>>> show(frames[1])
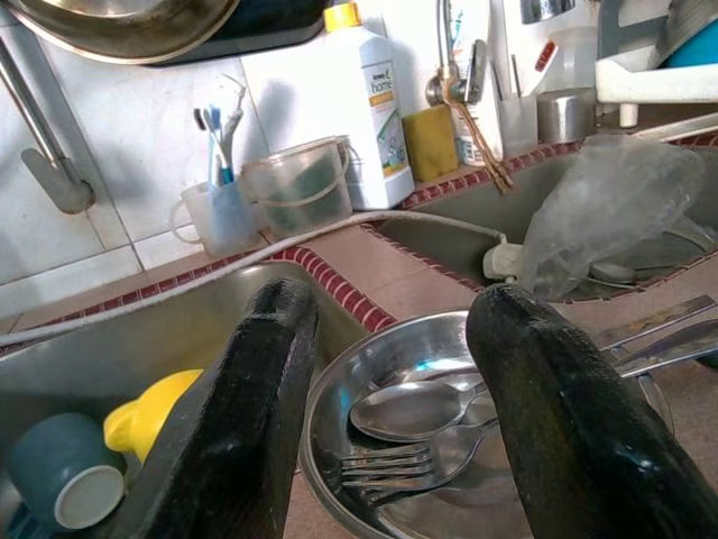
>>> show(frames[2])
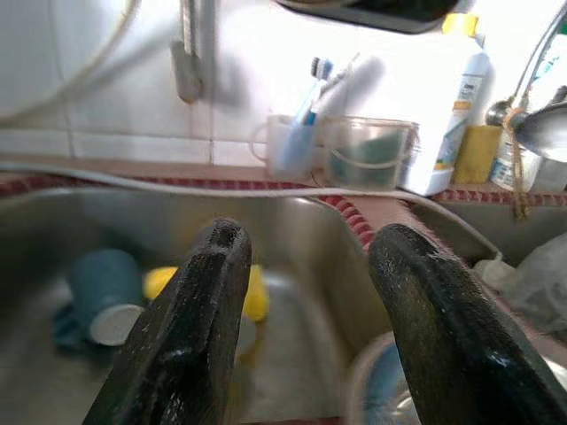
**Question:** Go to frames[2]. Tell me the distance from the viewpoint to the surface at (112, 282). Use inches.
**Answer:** It's about 15.2 inches away.

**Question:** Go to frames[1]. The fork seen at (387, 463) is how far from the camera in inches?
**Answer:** It's 7.3 inches away.

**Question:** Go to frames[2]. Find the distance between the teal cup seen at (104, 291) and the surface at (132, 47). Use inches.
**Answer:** 11.5 inches or so.

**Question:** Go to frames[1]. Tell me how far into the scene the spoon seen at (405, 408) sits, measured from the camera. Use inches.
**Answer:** About 8.3 inches from the camera.

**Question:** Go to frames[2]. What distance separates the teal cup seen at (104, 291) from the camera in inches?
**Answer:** It's roughly 14.9 inches from the lens.

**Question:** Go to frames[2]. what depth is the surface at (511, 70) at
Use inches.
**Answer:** I'd say 20.6 inches.

